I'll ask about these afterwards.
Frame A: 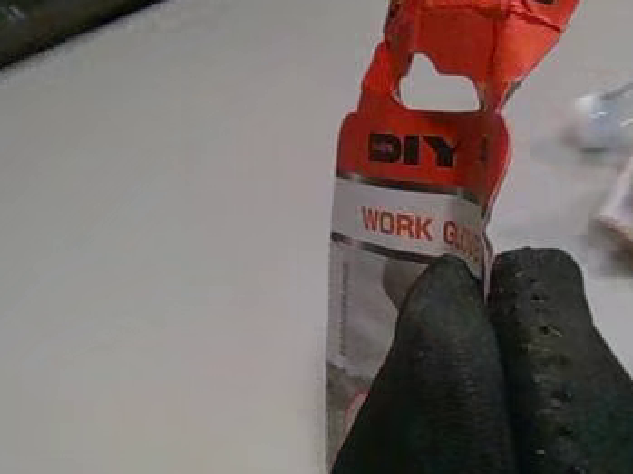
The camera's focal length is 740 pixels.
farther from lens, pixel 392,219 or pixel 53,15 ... pixel 53,15
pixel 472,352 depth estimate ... 7.1 cm
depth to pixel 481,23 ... 10.0 cm
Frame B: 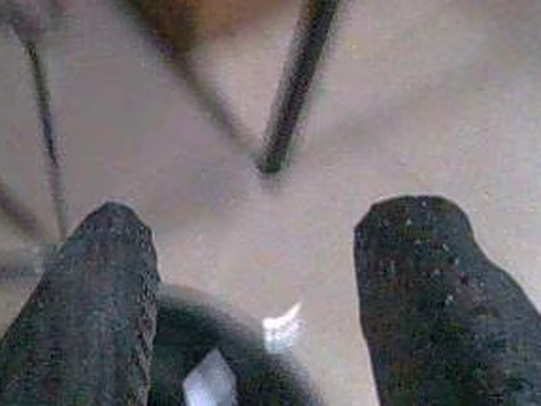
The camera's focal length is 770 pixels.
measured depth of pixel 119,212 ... 9.9 cm
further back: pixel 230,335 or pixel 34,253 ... pixel 34,253
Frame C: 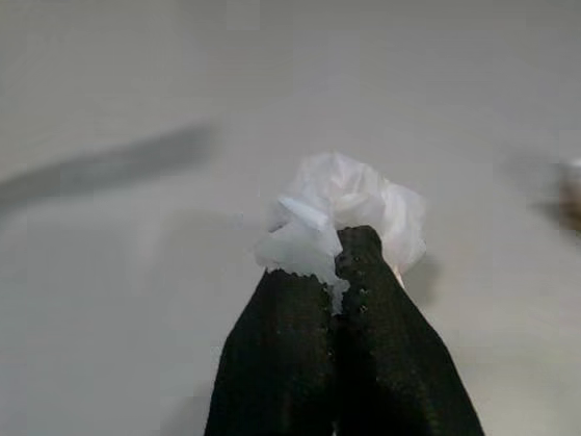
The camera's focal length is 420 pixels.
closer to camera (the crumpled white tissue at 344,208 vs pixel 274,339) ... pixel 274,339
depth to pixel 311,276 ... 7.3 cm
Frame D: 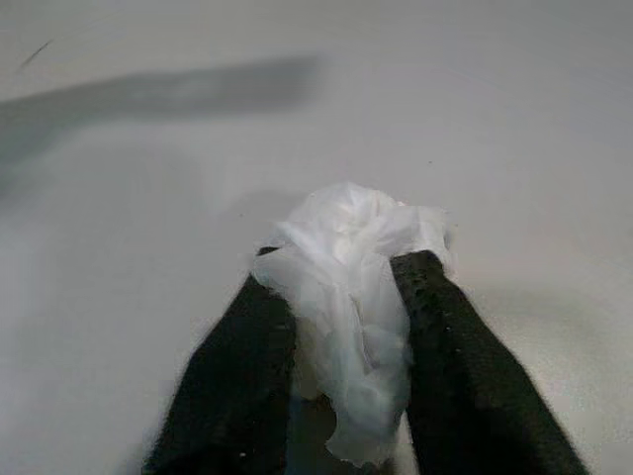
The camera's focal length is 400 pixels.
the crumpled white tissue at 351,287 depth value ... 8.3 cm
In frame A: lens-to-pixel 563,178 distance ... 35.7 cm
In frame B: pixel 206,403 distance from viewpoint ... 49.4 cm
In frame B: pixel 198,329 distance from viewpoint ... 47.4 cm
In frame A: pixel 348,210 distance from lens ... 12.8 cm
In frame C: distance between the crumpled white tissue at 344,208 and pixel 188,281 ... 7.8 cm
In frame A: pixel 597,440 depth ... 6.0 cm
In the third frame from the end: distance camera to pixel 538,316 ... 7.5 cm
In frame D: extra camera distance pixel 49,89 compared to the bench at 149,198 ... 4.3 cm
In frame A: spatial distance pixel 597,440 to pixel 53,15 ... 105.4 cm
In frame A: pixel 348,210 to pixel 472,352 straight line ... 6.1 cm
